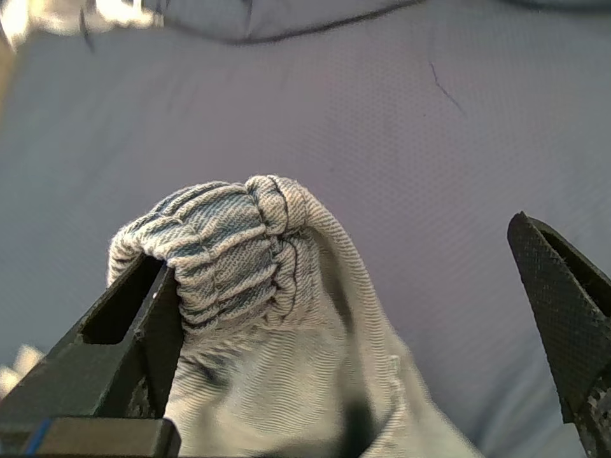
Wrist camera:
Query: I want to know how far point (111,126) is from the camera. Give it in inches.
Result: 24.9 in
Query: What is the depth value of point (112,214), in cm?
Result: 54.8 cm
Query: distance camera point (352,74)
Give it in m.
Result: 0.575 m
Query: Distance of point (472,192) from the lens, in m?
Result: 0.455 m
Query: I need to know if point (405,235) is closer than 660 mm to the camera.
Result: Yes
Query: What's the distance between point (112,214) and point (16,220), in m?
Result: 0.150 m
